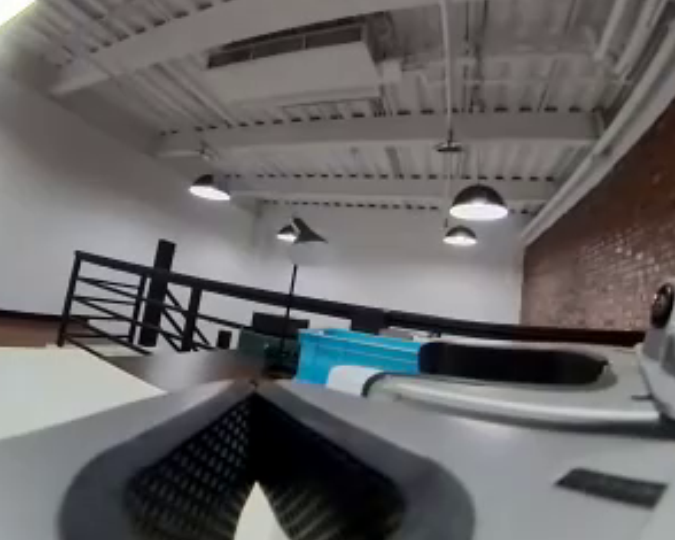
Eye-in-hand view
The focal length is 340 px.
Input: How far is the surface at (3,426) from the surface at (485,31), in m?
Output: 3.124 metres.
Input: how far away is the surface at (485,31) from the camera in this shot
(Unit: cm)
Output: 220.5 centimetres.
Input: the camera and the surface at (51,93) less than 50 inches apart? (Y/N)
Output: N.
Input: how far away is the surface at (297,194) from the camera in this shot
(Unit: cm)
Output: 538.0 centimetres.
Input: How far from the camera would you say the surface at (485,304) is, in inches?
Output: 209.7 inches.
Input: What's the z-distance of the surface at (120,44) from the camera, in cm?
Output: 225.8 centimetres.
